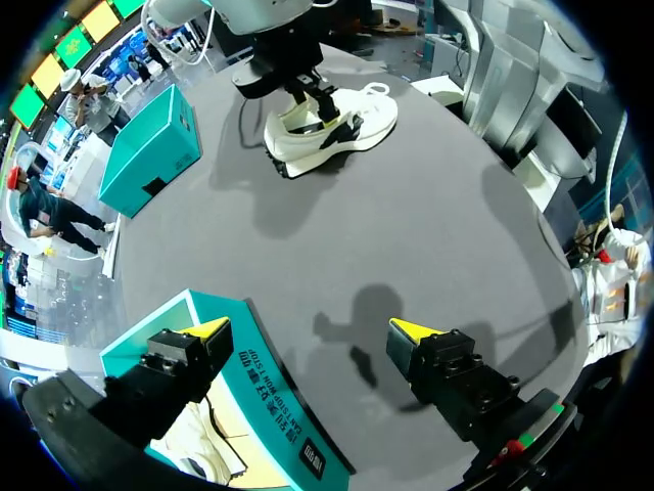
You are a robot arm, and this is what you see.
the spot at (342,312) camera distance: 30.6 centimeters.
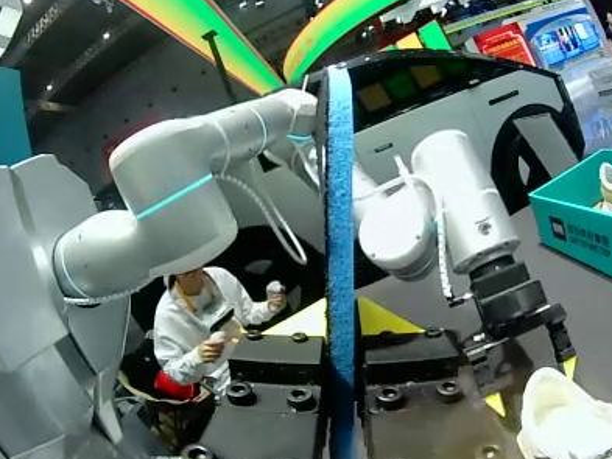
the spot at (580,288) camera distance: 46.2 centimeters.
